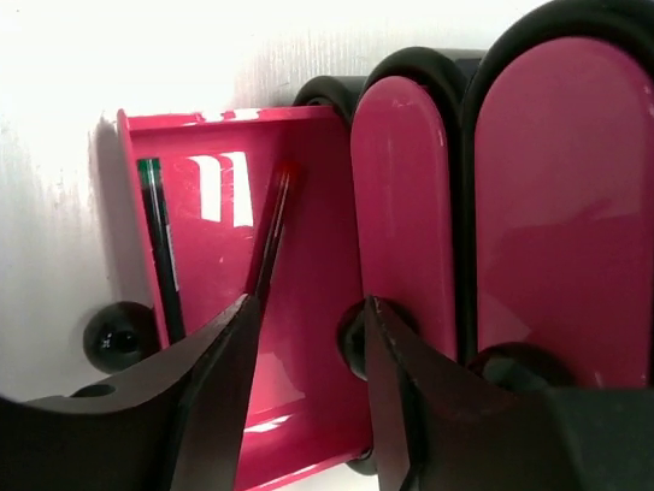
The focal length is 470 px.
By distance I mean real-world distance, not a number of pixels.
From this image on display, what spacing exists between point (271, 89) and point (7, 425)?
0.708 feet

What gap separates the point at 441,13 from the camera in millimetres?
283

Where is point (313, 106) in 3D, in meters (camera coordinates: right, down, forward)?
(-0.006, -0.059, 0.201)

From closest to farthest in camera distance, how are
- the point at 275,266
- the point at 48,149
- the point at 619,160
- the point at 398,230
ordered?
the point at 619,160 → the point at 398,230 → the point at 48,149 → the point at 275,266

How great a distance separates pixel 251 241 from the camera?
0.758 feet

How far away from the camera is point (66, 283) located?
0.199 meters

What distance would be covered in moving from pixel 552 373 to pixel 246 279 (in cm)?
15.2

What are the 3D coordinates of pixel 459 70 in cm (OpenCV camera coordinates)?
(4.0, -5.3, 14.2)

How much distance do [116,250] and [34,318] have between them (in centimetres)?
4.2

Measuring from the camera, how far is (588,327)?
0.110 metres

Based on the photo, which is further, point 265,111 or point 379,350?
point 265,111

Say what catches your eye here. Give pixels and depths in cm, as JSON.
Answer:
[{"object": "thin green-capped pen", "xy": [160, 260], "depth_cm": 19.3}, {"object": "thin red pen", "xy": [272, 231], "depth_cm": 23.2}]

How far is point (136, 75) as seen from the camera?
0.202 m

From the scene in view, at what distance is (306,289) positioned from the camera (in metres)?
0.249

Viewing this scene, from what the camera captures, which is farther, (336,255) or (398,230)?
(336,255)

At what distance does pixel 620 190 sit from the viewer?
9.9 cm

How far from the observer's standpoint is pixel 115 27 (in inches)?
7.69

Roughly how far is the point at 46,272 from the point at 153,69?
9.7 cm
